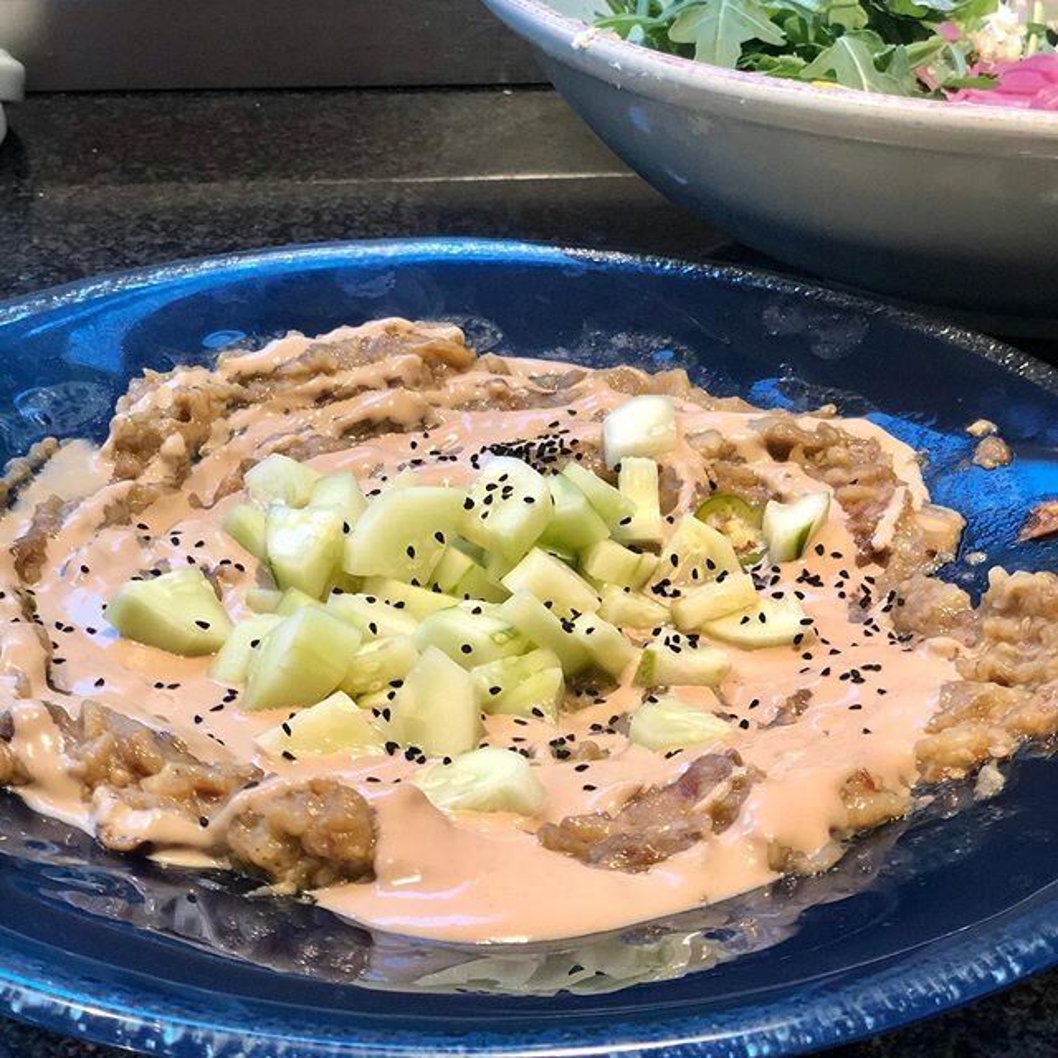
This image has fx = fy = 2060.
1. How far away does the cucumber cube at (483,782) sit from the point where this was shot? Roughly is fine.
Depth: 14 in.
2. I'm checking: point (109,777) further than 5.9 in from the camera? Return a boolean.
True
3. Check which of point (893,886) and point (791,171) is farther from the camera.
It's point (791,171).
4. How far from the camera would you say point (976,458) is? Roughly is fine.
18 in.
5. Measure how far point (791,171) and the cucumber cube at (483,782) are from each other. Roughly is fine.
Roughly 7 in.
